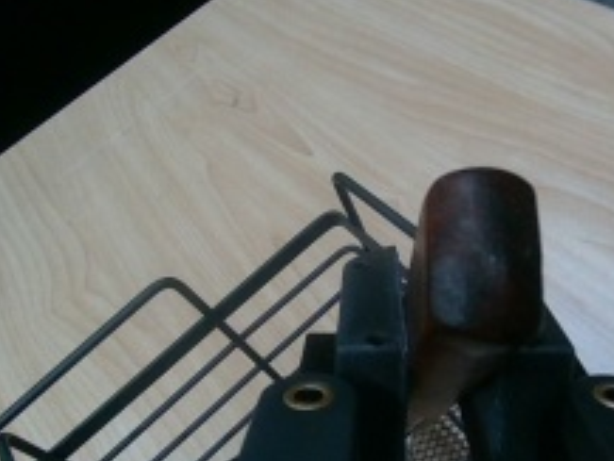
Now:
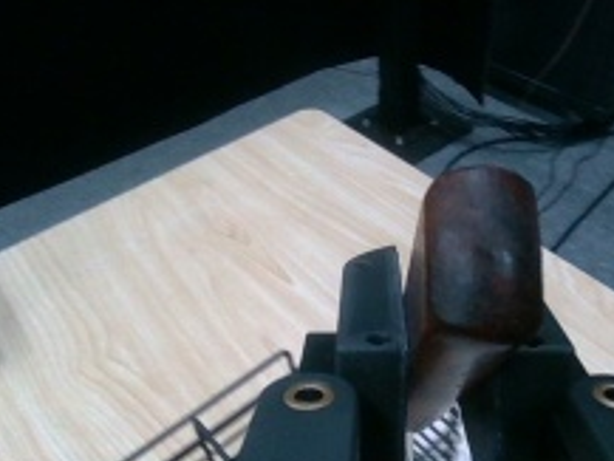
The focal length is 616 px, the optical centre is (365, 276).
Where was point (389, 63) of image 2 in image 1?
out of view
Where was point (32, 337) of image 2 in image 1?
[5, 273]
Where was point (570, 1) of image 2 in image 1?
out of view
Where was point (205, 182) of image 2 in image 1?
[202, 40]
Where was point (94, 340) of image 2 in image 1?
[71, 268]
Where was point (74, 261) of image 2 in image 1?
[53, 170]
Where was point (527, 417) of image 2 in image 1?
on the gripper
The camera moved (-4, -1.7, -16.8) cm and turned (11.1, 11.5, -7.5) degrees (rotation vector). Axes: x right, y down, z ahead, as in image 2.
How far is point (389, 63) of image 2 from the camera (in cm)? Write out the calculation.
Match in image 1: out of view, so can't triangulate
Estimated depth: about 157.7 cm
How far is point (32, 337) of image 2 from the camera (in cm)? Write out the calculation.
Match in image 1: (5, 273)
Lens distortion: small
Corrected for the turn = (5, 273) rotated by (-11.1, -11.5, 7.5) degrees = (-196, 338)
Shift in x = -196 - 32 = -228 px
Pixels from centre = -196 - 365 = -561 px
Depth = (focal length * move right - pixels from centre * move ahead) / shift = (616 * (-4) - (-561) * (-16.8)) / (-228) = (-2464 - 9424.8) / (-228) = -11888.8 / (-228) = 52.1 cm
